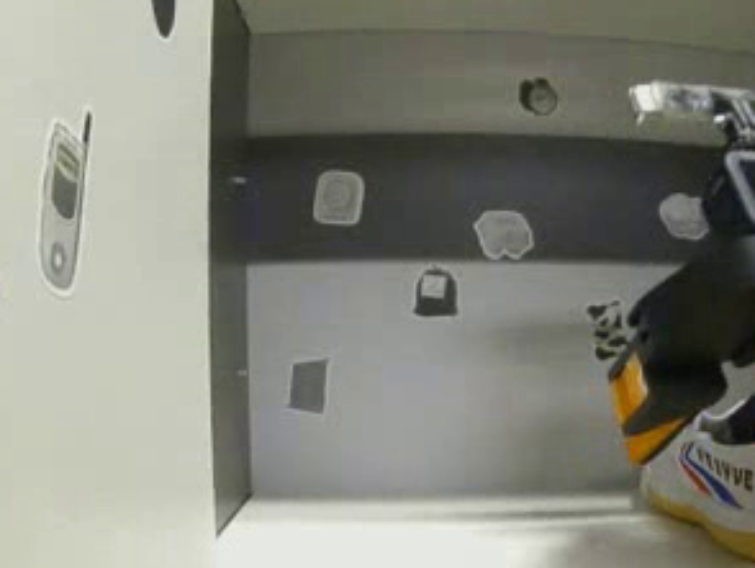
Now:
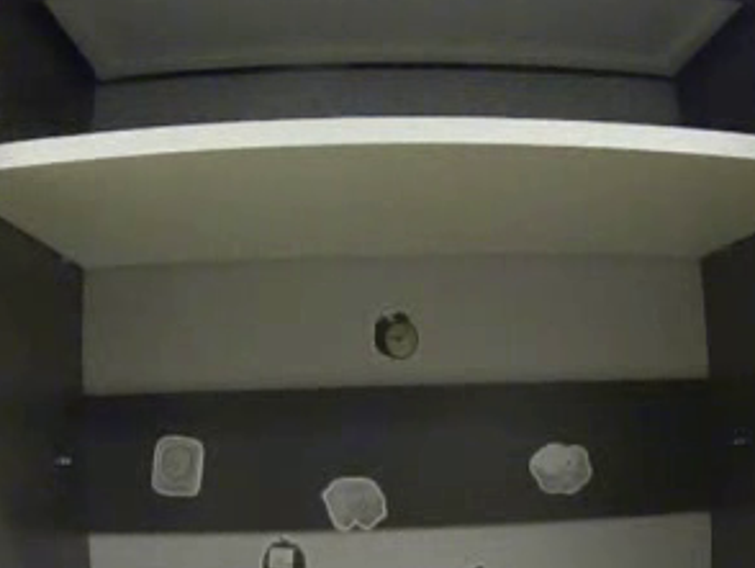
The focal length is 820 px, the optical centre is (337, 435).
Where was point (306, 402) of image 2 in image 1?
[457, 146]
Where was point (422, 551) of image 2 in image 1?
[565, 282]
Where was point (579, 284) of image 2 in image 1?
[693, 69]
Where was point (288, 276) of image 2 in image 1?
[443, 42]
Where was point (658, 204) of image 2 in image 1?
out of view
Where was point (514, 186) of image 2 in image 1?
out of view
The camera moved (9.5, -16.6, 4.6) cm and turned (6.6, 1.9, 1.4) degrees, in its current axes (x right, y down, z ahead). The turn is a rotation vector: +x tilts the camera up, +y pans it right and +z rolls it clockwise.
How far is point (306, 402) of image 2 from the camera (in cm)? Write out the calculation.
In image 1: (457, 146)
Lens distortion: too large to triangulate
Depth ≈ 61.0 cm
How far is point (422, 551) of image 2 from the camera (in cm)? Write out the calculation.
In image 1: (565, 282)
Lens distortion: too large to triangulate
Depth ≈ 61.4 cm
